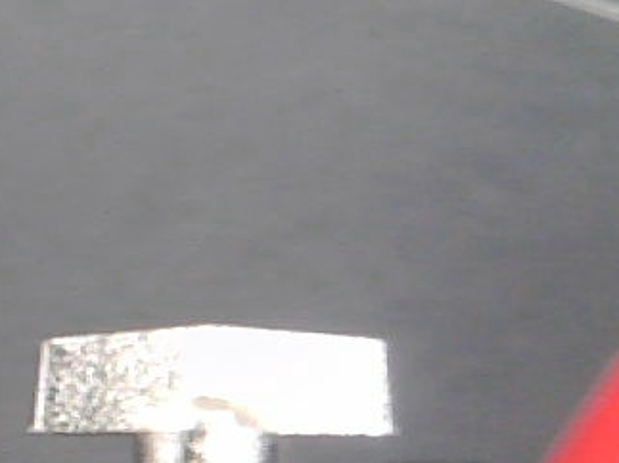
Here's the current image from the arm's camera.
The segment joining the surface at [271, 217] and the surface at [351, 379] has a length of 50 cm.
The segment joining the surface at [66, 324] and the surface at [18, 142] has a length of 18 cm.
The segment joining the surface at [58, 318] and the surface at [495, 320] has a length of 28 cm.
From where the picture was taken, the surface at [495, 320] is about 62 cm away.
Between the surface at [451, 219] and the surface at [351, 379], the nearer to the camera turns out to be the surface at [351, 379].
